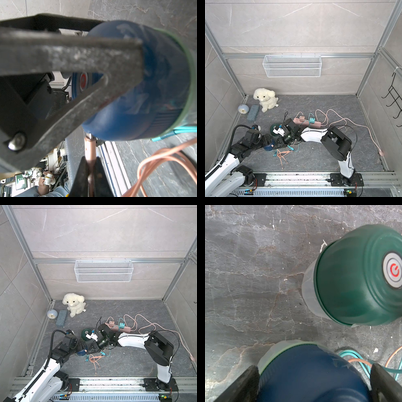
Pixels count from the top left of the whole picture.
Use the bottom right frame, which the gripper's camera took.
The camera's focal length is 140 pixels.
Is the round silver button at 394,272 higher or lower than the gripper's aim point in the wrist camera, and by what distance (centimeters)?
up by 5.6cm
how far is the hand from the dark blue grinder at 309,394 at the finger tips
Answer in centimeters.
3.0cm
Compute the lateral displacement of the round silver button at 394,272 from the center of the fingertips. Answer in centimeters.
right by 6.1cm
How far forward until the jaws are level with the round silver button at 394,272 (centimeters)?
3.9cm
